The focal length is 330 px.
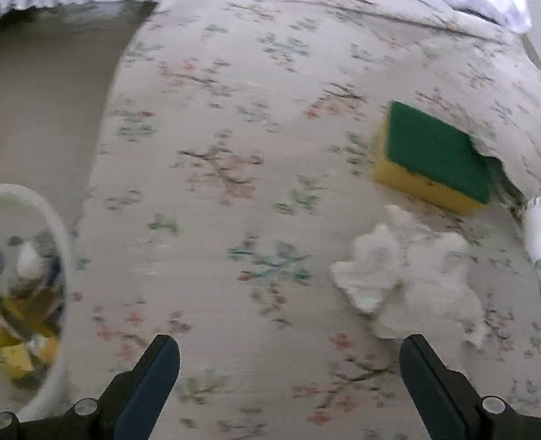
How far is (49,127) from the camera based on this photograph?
55.2cm

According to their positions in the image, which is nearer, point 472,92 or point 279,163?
point 279,163

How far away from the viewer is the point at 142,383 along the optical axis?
77 mm

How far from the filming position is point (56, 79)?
0.607 meters

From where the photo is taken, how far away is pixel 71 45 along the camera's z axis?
2.157 ft

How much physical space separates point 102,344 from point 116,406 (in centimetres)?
10.2

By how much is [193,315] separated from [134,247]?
5.2 cm

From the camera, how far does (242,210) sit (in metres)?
0.189

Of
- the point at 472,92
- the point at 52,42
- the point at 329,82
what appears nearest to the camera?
the point at 329,82

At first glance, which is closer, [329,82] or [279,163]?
[279,163]

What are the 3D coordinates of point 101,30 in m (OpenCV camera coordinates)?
(-0.461, -0.521, 0.689)

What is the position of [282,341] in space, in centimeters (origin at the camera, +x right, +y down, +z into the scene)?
(0.6, 6.3, 16.1)

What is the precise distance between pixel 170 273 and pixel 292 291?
67 millimetres

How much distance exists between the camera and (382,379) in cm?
15.8

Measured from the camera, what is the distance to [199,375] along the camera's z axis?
0.491 feet

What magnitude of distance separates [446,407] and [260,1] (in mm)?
354

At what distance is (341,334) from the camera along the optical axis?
16.7 centimetres

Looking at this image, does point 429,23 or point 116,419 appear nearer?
point 116,419

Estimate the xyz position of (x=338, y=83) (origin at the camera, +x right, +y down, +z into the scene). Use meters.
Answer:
(0.052, -0.111, 0.244)

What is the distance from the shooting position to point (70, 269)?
17.2cm

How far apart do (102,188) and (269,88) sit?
13.6 centimetres

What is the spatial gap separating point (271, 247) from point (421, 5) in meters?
0.304

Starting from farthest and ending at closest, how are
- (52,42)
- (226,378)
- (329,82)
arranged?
(52,42)
(329,82)
(226,378)
